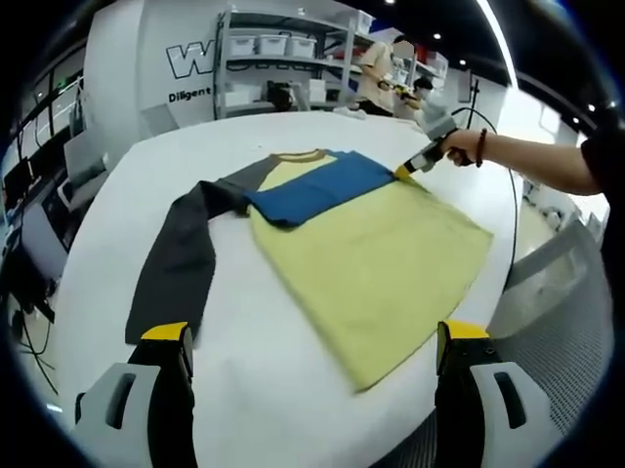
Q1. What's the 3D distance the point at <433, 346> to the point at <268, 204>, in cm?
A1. 26.9 cm

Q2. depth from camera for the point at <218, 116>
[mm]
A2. 1964 mm

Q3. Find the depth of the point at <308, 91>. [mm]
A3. 2082 mm

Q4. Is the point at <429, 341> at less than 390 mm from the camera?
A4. yep

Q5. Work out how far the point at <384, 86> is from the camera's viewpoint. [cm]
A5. 126.7 cm

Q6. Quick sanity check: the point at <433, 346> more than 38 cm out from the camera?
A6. nope

